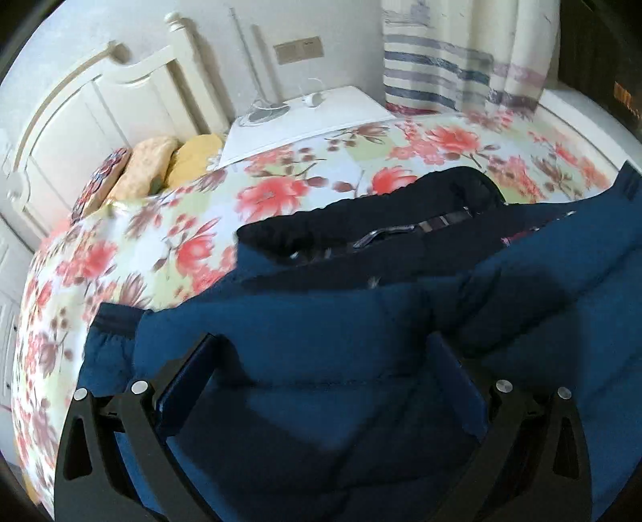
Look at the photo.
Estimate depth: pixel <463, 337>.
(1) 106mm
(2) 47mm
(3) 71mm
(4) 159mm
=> (1) 106mm
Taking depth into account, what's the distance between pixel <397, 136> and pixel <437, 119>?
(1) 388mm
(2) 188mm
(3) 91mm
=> (3) 91mm
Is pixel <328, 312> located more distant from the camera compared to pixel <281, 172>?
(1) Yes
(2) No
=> (2) No
